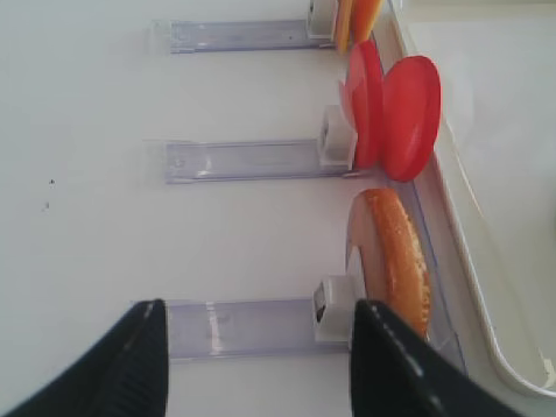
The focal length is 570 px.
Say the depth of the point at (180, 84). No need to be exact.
~33 centimeters
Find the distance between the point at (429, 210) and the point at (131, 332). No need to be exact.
~22 centimeters
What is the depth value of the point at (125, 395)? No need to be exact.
~9 centimeters
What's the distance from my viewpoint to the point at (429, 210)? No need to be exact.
~29 centimeters
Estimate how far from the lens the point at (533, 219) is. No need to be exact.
~29 centimeters
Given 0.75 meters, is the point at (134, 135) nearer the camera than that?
Yes
